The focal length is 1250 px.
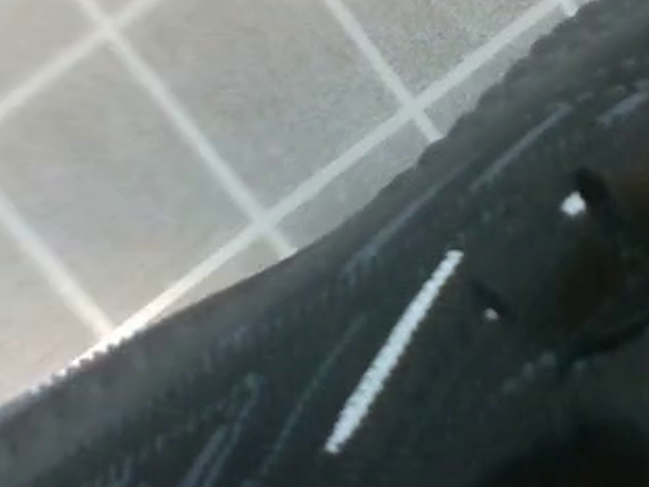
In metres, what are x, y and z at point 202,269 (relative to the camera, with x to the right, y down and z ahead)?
(-0.025, 0.005, 0.261)

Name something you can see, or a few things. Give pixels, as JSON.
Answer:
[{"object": "shoe", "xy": [288, 467]}]

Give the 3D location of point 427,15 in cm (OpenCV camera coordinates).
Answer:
(2.2, -4.7, 26.5)

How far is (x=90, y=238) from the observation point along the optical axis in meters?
0.26

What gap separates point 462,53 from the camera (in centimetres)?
26.6

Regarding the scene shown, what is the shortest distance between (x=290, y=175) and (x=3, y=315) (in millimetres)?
64

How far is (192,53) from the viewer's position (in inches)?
10.29

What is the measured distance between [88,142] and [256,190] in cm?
3.5

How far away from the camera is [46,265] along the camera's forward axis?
259 millimetres

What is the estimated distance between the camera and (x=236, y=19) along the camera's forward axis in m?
0.26

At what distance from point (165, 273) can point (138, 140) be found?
0.090ft

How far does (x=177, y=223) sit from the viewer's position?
0.855 feet

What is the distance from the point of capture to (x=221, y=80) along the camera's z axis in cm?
26.2

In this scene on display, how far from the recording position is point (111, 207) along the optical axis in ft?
0.85

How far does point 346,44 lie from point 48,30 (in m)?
0.06
